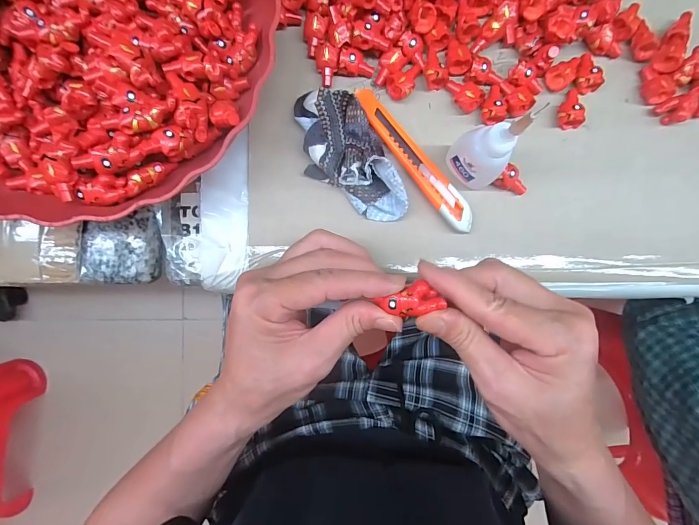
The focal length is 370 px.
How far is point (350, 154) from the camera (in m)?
0.23
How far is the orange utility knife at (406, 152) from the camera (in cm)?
25.4
